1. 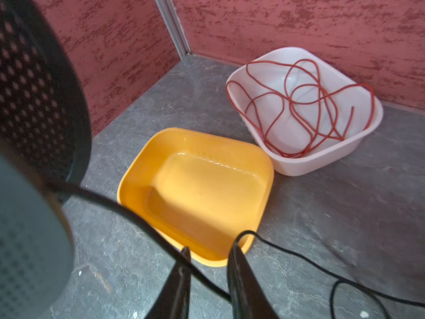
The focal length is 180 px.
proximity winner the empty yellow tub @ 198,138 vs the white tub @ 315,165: The white tub
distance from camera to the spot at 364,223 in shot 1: 0.236m
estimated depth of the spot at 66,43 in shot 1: 0.457m
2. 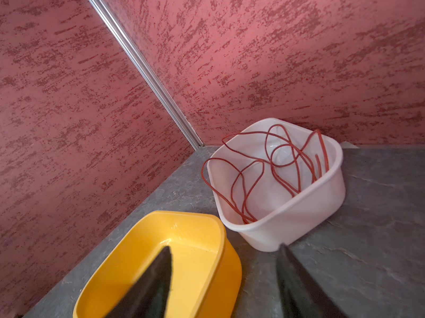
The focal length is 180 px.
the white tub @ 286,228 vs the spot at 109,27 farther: The spot at 109,27
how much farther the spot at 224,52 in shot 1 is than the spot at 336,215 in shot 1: 0.296m
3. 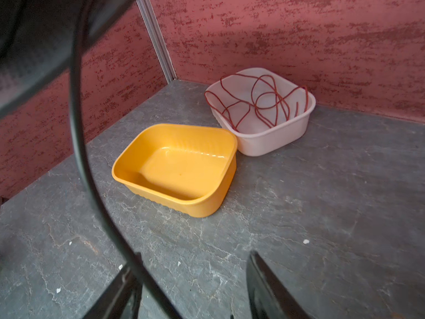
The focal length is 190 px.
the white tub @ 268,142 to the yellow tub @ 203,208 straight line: 0.166m
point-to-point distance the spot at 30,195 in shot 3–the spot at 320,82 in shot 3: 0.806m
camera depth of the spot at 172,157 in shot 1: 0.391m
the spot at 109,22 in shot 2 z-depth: 0.605m
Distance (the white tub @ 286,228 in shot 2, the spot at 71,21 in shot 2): 0.798m
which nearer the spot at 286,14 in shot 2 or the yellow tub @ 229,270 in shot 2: The yellow tub @ 229,270 in shot 2
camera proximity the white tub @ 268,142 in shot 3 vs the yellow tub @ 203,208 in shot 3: The yellow tub
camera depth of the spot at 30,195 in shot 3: 0.486m
